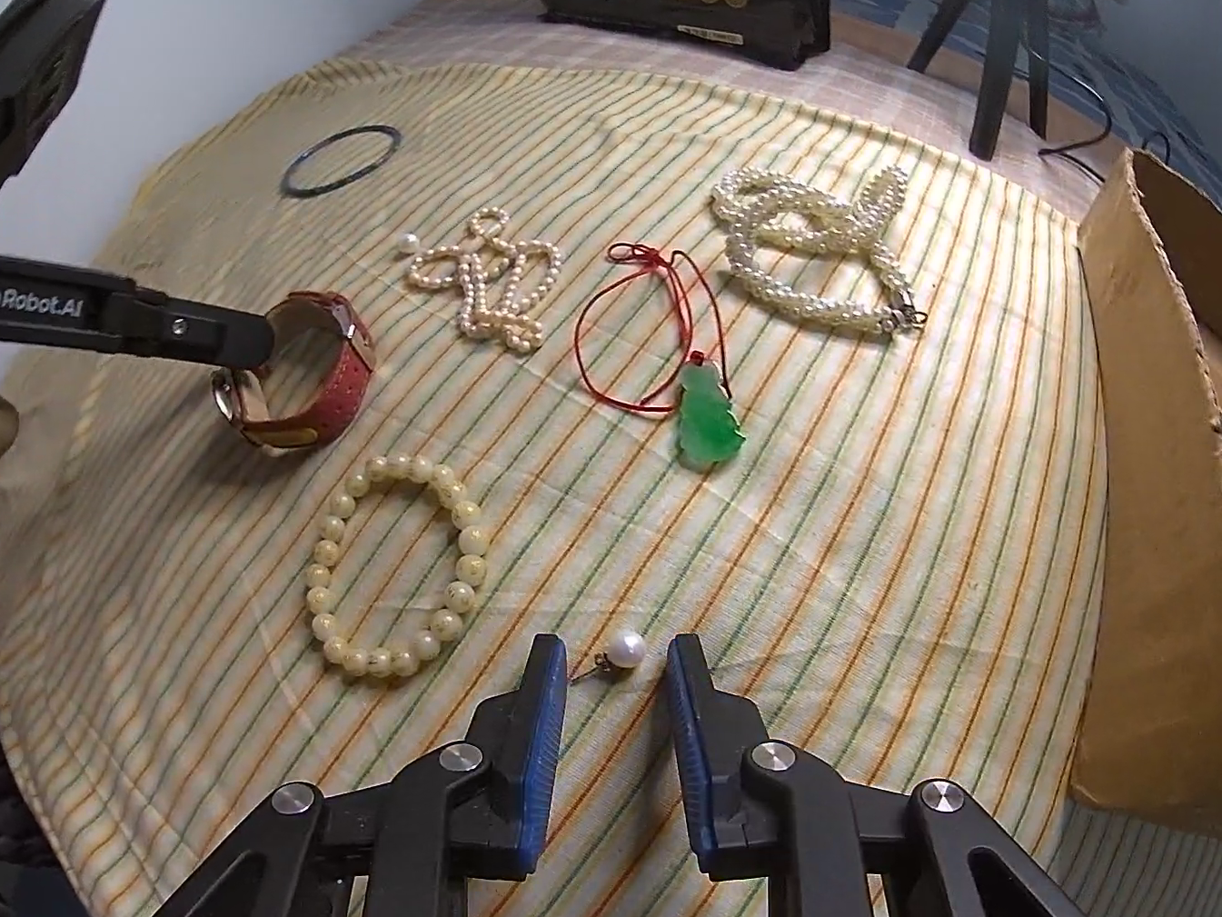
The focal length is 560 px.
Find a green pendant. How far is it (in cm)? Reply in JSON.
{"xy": [710, 438], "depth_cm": 14.7}
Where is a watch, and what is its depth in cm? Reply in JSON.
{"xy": [297, 314], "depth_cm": 17.0}
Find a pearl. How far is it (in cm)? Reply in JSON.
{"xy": [625, 647], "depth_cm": 12.4}
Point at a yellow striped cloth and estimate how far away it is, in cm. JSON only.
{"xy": [888, 573], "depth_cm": 12.9}
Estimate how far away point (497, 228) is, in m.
0.191
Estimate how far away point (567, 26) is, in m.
0.305
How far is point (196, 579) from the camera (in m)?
0.147
